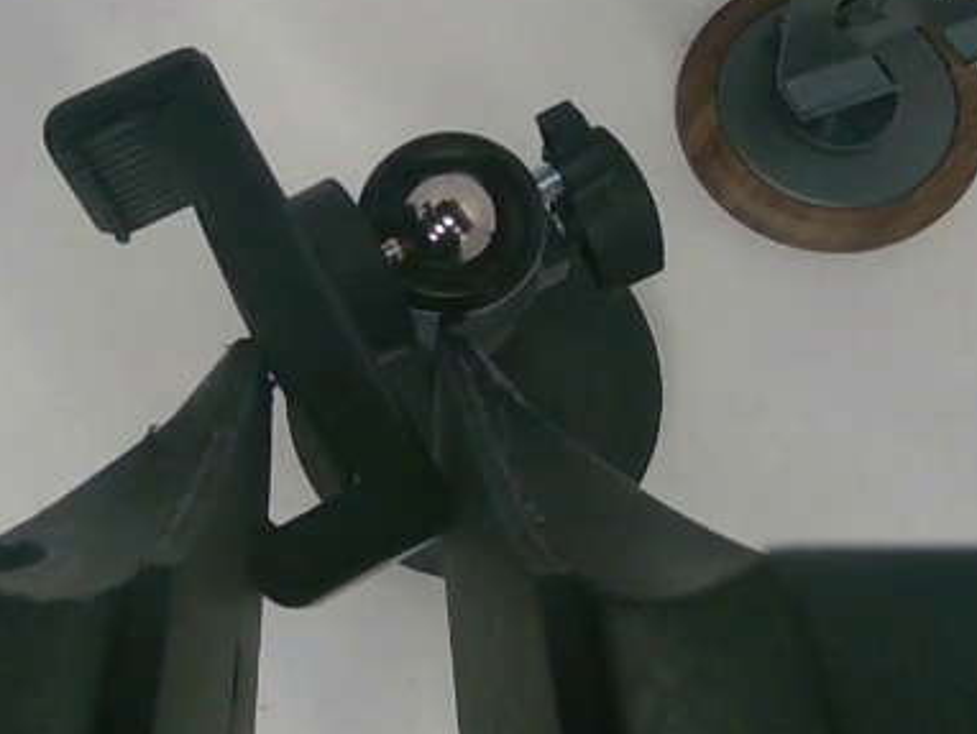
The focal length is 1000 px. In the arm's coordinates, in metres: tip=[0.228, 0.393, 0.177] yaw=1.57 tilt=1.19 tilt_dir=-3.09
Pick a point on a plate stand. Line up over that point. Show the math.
Plate stand: at (873, 26)
Going straight down, the gripper lands at: (354, 358)
Error right in the picture ~ 0.120 m
Error up in the picture ~ 0.099 m
Picture right, in the arm's axes = (cos(yaw), sin(yaw)) = (cos(1.57), sin(1.57)) = (0.001, 1.000)
Picture up, in the arm's axes = (-sin(yaw), cos(yaw)) = (-1.000, 0.001)
Move = error right * picture right + error up * picture up = 0.120 * (0.001, 1.000) + 0.099 * (-1.000, 0.001) = (-0.099, 0.120) m
New position = tip + move = (0.228, 0.393) + (-0.099, 0.120) = (0.129, 0.513) m
Distance to move = sqrt((-0.099)**2 + 0.120**2) = 0.156 m
Already lined up (within 0.02 m)? 0.156 >= 0.02, so no
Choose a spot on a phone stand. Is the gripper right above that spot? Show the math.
Phone stand: at (443, 231)
Going straight down, the gripper lands at: (354, 358)
Error right in the picture ~ 0.014 m
Error up in the picture ~ 0.017 m
Picture right, in the arm's axes = (cos(yaw), sin(yaw)) = (cos(1.57), sin(1.57)) = (0.001, 1.000)
Picture up, in the arm's axes = (-sin(yaw), cos(yaw)) = (-1.000, 0.001)
Move = error right * picture right + error up * picture up = 0.014 * (0.001, 1.000) + 0.017 * (-1.000, 0.001) = (-0.017, 0.014) m
New position = tip + move = (0.228, 0.393) + (-0.017, 0.014) = (0.211, 0.407) m
Distance to move = sqrt((-0.017)**2 + 0.014**2) = 0.022 m
Lined up (within 0.02 m)? 0.022 >= 0.02, so no
